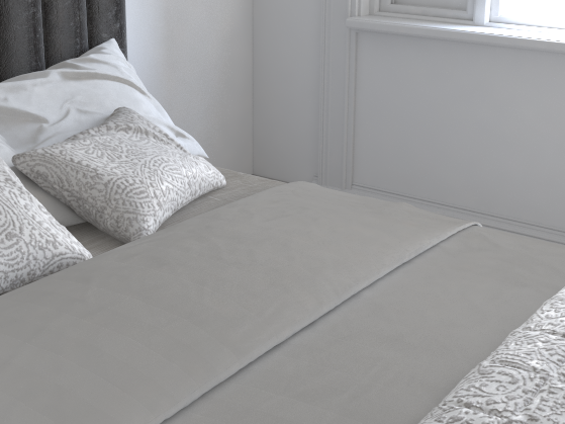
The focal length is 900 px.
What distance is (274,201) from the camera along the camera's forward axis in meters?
2.19

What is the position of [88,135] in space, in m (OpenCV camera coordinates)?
(-0.49, -0.19, 2.27)

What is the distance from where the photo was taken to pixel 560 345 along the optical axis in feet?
4.77

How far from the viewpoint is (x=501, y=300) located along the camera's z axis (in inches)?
68.7

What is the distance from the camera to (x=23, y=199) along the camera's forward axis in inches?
75.6

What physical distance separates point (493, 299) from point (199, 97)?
246cm

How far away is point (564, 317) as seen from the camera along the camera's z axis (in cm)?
156

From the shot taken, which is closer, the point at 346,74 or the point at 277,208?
the point at 277,208

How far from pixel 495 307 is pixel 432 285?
15cm

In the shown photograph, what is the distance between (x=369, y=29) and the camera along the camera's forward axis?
3696 millimetres

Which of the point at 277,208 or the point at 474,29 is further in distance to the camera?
the point at 474,29

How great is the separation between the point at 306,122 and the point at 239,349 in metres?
2.70

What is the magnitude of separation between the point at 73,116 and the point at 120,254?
77 centimetres

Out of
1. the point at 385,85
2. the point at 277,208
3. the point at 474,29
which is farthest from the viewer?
the point at 385,85

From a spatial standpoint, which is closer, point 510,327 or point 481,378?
point 481,378

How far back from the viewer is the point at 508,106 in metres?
3.50

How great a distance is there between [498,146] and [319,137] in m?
0.87

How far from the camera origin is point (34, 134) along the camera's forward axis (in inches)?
95.1

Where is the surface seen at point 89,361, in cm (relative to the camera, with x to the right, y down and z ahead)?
(-30, 23, 143)

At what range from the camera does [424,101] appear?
3.73 metres

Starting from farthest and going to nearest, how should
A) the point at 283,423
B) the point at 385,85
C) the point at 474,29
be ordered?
the point at 385,85, the point at 474,29, the point at 283,423

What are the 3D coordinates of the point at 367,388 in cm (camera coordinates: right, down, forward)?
(13, 28, 143)

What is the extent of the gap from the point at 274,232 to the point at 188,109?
2104 mm
